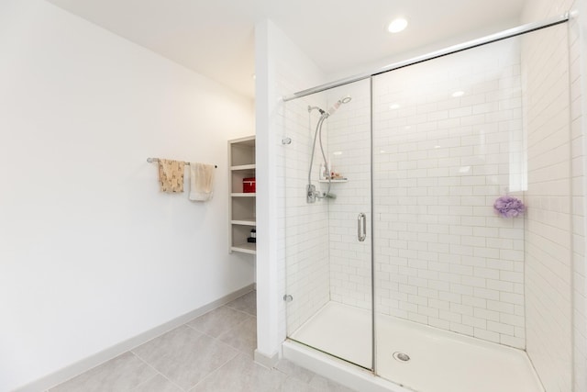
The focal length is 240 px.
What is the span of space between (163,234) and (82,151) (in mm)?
896

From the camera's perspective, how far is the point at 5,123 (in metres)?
1.40

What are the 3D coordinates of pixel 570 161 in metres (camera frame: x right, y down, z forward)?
(1.34, -0.17, 1.14)

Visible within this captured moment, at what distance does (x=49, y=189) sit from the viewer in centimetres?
156

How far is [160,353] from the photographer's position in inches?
73.5

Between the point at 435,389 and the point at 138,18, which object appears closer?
the point at 435,389

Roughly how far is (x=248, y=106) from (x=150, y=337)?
2724 millimetres

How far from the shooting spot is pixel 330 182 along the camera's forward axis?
2326 mm

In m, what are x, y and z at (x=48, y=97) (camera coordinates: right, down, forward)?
(-1.62, -0.65, 1.56)

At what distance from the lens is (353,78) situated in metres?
1.71

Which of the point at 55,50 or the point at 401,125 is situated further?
the point at 401,125

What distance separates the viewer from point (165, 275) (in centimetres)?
220

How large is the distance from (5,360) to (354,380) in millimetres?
2100

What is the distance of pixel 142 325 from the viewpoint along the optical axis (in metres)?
2.02

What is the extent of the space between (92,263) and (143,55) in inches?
69.2

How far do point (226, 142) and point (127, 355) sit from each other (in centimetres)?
216

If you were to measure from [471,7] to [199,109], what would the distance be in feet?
8.05

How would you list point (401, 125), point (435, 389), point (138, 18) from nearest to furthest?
point (435, 389)
point (138, 18)
point (401, 125)

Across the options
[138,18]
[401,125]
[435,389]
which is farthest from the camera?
[401,125]

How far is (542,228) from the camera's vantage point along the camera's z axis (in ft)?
4.78

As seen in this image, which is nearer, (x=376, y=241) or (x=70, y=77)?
(x=70, y=77)

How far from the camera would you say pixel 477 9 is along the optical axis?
1705 millimetres

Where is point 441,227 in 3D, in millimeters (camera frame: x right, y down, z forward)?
(1276, 269, 2027)
